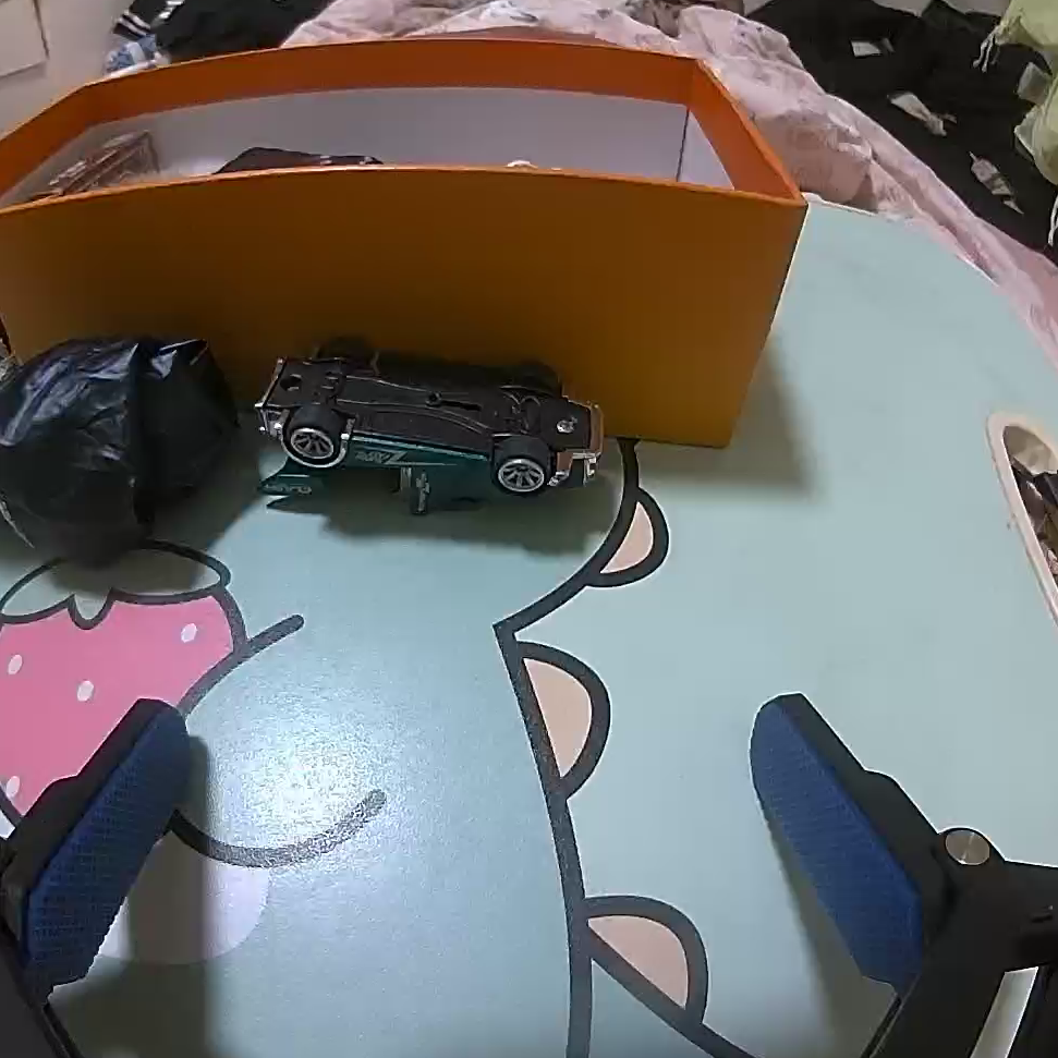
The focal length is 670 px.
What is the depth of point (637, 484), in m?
0.151
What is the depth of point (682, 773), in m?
0.109
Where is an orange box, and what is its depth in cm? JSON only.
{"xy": [580, 207], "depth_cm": 11.3}
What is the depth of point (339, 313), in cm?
13.8
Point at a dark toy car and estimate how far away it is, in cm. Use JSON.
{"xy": [465, 434], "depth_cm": 12.9}
